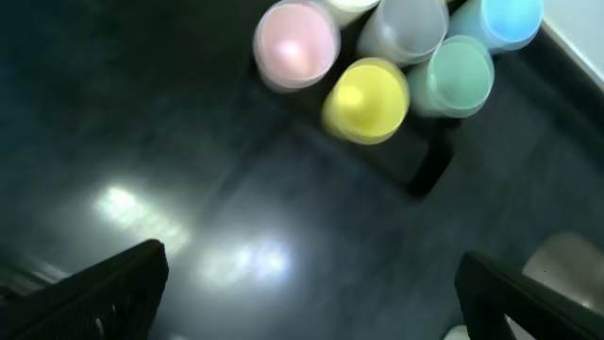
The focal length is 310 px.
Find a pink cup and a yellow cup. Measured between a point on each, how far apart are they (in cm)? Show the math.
Pink cup: at (296, 38), depth: about 29.5 cm
Yellow cup: at (365, 105), depth: about 31.5 cm
Difference across the image: about 9.3 cm
Depth difference = 31.5 - 29.5 = 2.0 cm
Total distance = sqrt(difference across the image^2 + depth difference^2) = sqrt(9.3^2 + 2.0^2) = 9.5 cm
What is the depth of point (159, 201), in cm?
35.0
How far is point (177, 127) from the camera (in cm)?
35.2
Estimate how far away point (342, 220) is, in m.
0.395
